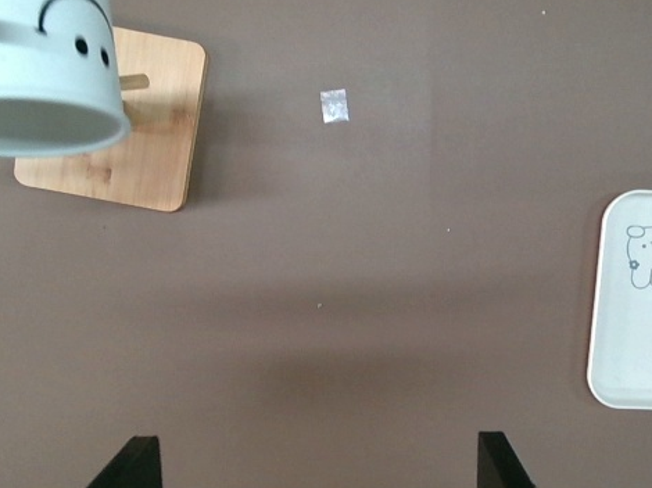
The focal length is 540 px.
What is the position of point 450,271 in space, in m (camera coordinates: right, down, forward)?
(0.122, 0.026, 0.522)

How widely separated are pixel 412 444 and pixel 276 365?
160 mm

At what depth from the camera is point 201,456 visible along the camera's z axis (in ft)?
1.810

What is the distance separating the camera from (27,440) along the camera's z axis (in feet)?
1.829

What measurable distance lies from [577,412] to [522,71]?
0.345m

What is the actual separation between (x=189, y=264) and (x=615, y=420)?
45.7 centimetres

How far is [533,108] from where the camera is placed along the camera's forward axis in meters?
0.503

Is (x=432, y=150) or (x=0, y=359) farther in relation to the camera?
(x=0, y=359)

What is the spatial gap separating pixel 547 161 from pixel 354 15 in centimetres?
23.0

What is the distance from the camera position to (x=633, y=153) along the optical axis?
1.649ft

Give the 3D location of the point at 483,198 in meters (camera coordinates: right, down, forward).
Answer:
(0.153, -0.044, 0.513)

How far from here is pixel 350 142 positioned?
513mm

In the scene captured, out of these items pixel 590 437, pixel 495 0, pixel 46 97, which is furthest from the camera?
pixel 590 437

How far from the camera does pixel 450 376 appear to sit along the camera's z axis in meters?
0.533

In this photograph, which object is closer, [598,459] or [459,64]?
[459,64]

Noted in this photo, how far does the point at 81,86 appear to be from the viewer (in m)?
0.241

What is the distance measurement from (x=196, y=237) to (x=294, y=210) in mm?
99

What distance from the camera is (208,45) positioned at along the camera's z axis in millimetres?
510

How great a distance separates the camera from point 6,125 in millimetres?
294

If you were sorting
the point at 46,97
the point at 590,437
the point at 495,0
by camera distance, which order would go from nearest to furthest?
the point at 46,97, the point at 495,0, the point at 590,437

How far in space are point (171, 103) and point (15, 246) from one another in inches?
8.19

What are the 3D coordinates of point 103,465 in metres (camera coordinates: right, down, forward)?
(-0.226, 0.225, 0.557)

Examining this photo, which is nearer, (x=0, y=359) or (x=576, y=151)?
(x=576, y=151)
